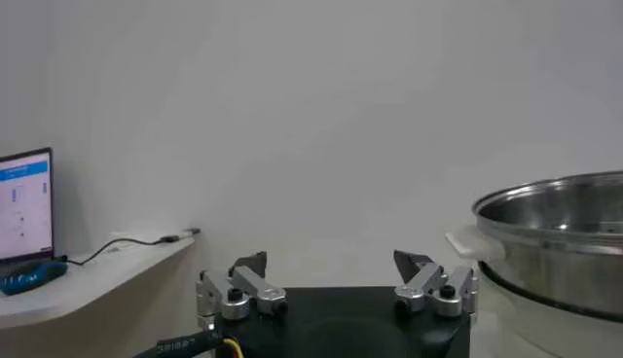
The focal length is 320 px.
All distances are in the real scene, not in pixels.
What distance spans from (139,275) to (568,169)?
0.94 m

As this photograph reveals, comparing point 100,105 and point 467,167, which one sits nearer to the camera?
point 467,167

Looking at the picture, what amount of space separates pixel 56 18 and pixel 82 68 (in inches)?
4.79

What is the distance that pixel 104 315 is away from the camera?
2.466 feet

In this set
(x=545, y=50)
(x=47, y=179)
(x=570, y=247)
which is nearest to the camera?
(x=570, y=247)

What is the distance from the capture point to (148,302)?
738 mm

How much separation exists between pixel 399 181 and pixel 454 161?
115 millimetres

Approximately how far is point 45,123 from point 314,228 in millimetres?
672

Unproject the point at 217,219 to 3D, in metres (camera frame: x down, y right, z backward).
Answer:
(0.083, -0.215, -0.707)

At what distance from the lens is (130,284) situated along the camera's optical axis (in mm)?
737

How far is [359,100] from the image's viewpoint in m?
0.66

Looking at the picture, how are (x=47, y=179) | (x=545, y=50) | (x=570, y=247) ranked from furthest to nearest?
(x=47, y=179)
(x=545, y=50)
(x=570, y=247)

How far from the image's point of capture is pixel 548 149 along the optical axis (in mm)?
626

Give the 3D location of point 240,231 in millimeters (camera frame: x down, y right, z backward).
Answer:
(108, -162, -703)

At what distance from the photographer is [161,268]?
2.388ft

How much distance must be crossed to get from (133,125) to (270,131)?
0.31 meters

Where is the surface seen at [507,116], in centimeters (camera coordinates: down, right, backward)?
(-13.0, 38.2, -62.8)

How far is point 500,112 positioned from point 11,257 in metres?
1.06

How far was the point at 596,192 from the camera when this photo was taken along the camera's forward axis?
45.2 centimetres

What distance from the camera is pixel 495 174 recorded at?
2.102ft

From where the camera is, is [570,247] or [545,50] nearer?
[570,247]

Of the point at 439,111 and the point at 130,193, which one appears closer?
the point at 439,111

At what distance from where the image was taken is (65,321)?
2.498ft
